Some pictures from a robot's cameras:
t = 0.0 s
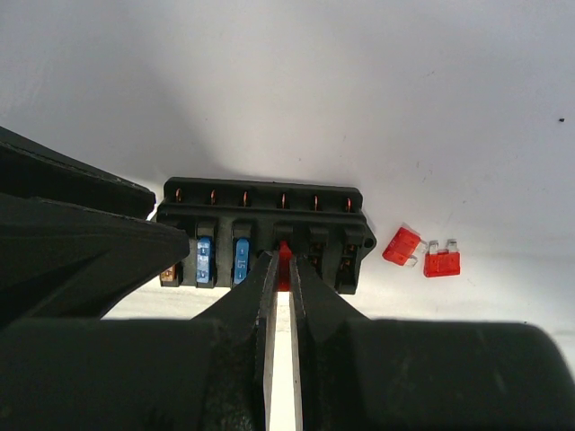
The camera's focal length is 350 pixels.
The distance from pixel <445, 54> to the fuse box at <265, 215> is 11 cm.
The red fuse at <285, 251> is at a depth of 14 cm.
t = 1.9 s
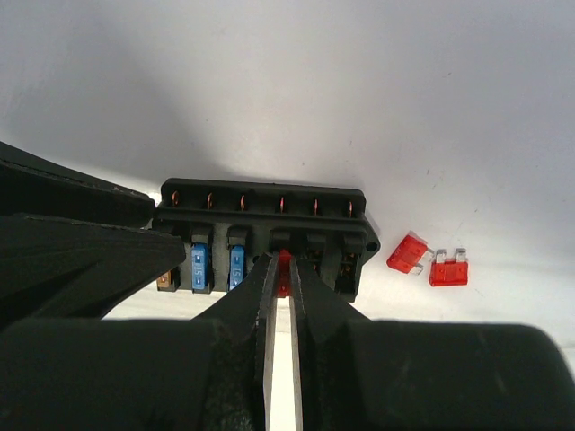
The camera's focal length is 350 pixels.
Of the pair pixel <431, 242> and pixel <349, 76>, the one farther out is pixel <431, 242>.
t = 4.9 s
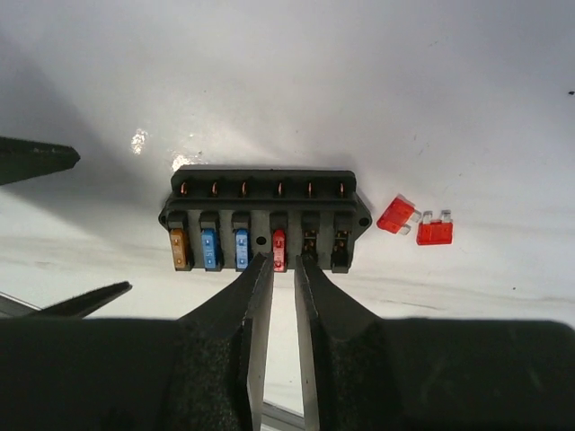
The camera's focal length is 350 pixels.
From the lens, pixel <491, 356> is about 3 cm away.
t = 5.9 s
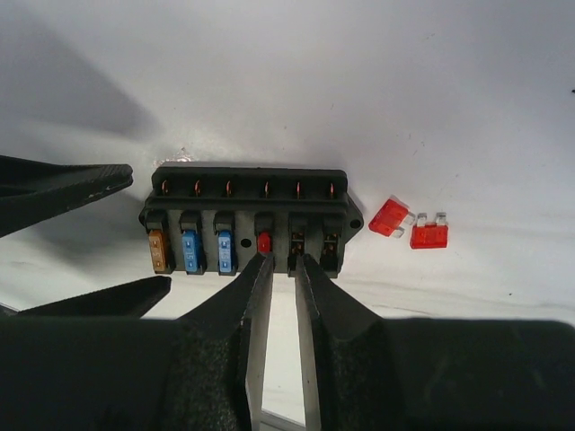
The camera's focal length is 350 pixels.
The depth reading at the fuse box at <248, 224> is 16 cm.
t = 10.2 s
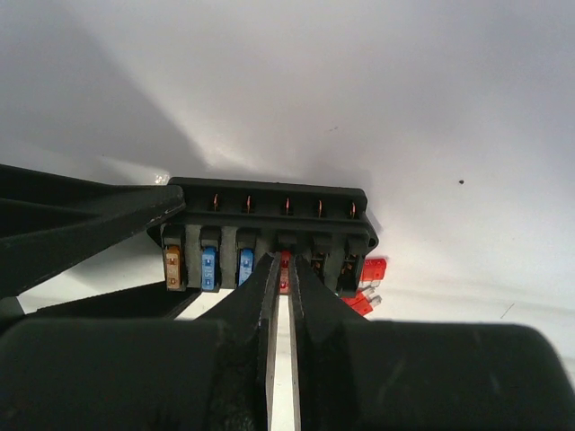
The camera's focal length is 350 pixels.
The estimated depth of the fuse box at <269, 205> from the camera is 16 cm.
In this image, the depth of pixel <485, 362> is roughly 3 cm.
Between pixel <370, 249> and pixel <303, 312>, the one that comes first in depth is pixel <303, 312>.
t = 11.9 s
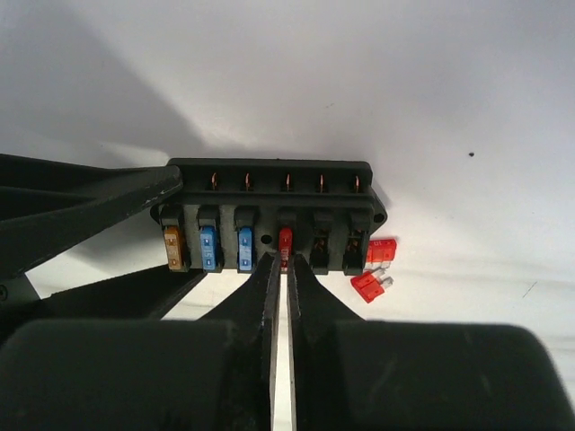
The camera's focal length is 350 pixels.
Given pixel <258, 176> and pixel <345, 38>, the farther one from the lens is pixel <258, 176>.
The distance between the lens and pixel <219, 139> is 16 cm.
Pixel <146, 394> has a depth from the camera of 3 cm.
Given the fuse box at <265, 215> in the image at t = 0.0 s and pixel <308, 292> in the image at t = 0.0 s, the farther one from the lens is the fuse box at <265, 215> in the image at t = 0.0 s.
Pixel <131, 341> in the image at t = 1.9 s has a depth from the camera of 3 cm.
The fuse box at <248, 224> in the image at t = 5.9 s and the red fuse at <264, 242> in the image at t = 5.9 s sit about 1 cm from each other.
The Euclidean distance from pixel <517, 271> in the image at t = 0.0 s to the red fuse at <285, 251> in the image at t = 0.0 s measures 14 cm.
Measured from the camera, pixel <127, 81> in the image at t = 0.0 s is 16 cm away.
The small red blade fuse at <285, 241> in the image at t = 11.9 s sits 15 cm from the camera.
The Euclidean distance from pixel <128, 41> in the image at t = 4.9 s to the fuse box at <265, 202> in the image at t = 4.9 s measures 9 cm.
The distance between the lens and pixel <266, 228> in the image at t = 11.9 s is 15 cm.
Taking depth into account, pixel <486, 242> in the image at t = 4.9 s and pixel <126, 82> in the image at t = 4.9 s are 21 cm apart.
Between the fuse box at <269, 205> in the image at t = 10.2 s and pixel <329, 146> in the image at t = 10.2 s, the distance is 4 cm.
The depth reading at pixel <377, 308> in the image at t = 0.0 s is 20 cm.
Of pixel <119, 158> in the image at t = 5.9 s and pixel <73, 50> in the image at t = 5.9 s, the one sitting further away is pixel <119, 158> in the image at t = 5.9 s.
